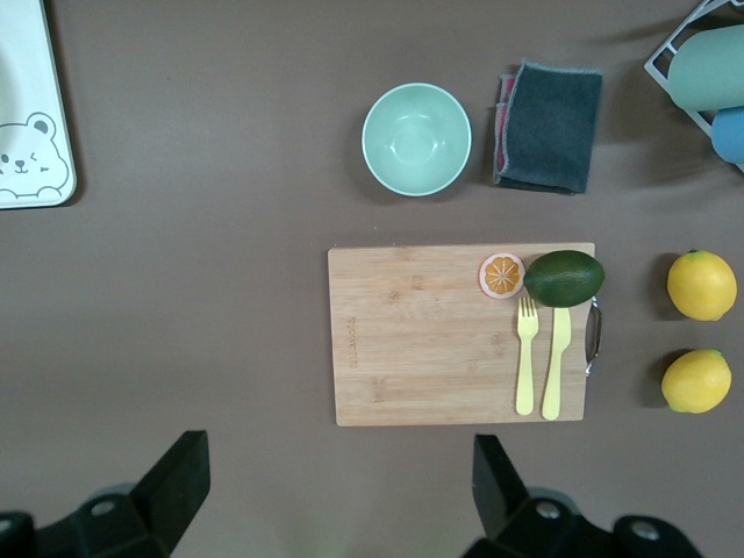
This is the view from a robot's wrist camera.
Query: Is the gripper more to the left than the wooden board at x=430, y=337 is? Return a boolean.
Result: true
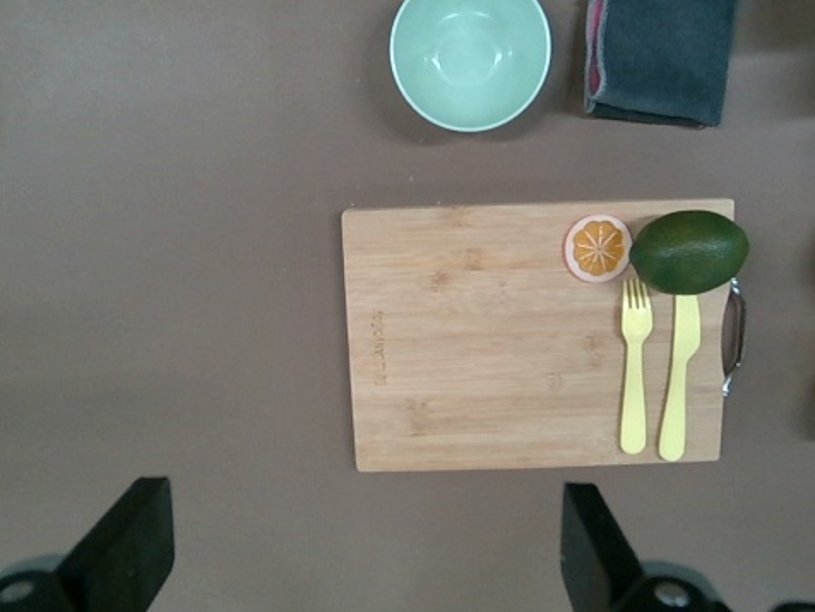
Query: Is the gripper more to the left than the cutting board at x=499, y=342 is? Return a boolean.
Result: true
